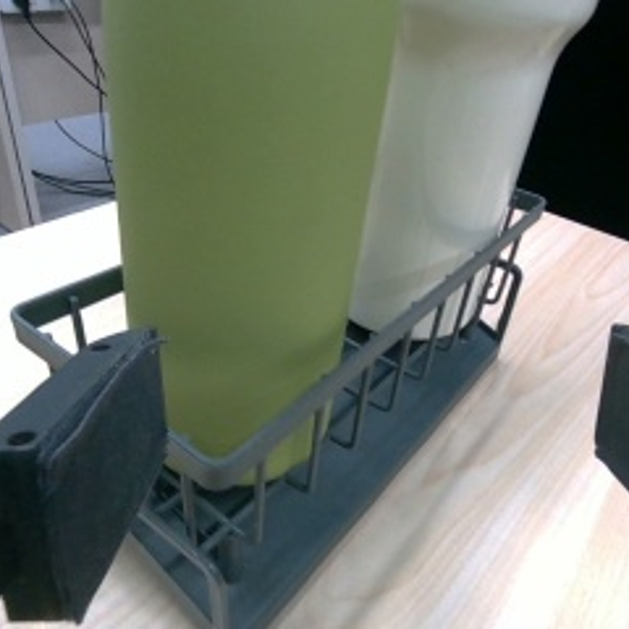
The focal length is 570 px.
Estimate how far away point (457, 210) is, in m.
0.232
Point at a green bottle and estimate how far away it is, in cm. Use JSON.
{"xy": [247, 79], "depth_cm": 11.3}
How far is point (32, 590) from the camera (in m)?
0.068
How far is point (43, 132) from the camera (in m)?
2.206
